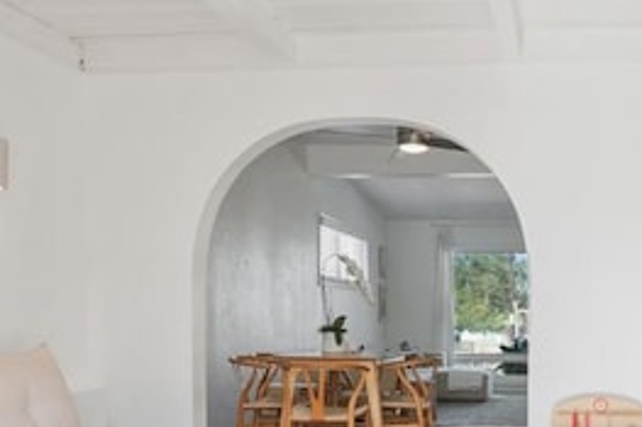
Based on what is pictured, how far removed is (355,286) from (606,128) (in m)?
6.34

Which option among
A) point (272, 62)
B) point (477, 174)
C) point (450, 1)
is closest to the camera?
point (450, 1)

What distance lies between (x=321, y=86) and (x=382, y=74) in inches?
12.6

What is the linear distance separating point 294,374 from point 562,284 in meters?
1.93

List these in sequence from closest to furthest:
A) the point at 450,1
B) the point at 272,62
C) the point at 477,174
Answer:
the point at 450,1
the point at 272,62
the point at 477,174

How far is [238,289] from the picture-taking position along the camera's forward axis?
6.83 meters

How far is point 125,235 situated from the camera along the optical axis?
455 cm

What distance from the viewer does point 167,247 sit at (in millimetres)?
4472

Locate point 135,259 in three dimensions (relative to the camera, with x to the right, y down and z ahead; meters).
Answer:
(-0.93, 0.26, 4.52)

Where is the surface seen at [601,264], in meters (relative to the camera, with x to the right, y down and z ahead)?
(1.37, 0.24, 3.83)

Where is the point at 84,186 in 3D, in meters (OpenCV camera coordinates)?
(-1.18, -0.11, 4.62)

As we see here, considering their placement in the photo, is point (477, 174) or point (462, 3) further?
point (477, 174)

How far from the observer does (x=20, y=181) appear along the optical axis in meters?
4.22

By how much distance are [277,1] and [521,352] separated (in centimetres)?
815

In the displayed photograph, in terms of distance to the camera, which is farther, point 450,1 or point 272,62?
point 272,62

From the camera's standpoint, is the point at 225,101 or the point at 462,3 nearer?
the point at 462,3

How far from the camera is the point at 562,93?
3983 millimetres

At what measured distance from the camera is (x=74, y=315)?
14.7ft

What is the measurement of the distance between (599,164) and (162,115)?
2251mm

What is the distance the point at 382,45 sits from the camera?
4195mm

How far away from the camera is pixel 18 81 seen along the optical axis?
4251mm

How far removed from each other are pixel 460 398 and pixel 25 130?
6506 mm

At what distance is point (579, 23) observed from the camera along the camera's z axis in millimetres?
3872
